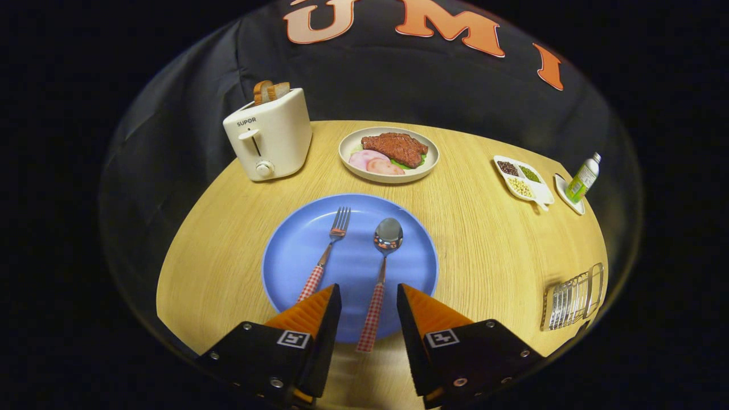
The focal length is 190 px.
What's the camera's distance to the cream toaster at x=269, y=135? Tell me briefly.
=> Roughly 242 mm from the viewpoint.
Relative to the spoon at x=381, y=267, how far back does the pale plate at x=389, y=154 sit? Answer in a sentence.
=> Depth difference is 142 mm.
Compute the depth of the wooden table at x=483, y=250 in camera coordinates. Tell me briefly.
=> Roughly 225 mm from the viewpoint.
